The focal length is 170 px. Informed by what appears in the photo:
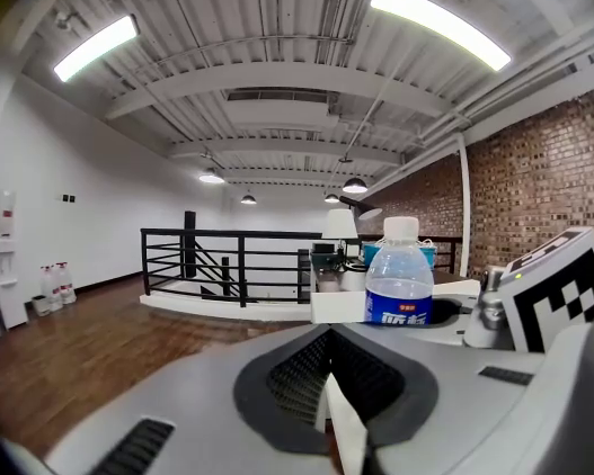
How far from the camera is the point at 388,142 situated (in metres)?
2.773

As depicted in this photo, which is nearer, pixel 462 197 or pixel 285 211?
pixel 462 197

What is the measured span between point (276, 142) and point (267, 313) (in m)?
3.015

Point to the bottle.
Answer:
(399, 283)

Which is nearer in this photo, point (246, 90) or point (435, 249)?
point (435, 249)

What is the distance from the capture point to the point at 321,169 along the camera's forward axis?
4534mm

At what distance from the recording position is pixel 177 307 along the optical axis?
6.176 ft

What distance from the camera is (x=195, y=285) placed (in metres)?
2.880

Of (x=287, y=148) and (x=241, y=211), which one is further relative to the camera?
(x=241, y=211)

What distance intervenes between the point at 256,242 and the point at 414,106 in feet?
16.201

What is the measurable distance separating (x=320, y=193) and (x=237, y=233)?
4251 mm

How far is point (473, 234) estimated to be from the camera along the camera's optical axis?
148.1 cm

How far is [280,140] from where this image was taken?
10.197ft

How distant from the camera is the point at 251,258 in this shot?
16.907 ft

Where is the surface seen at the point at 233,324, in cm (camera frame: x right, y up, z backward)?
(-70.5, -94.3, -170.2)

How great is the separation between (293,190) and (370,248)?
4.791 m

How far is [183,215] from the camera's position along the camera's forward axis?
385.6 cm

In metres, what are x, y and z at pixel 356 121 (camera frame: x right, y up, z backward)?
(0.831, 1.730, -2.117)
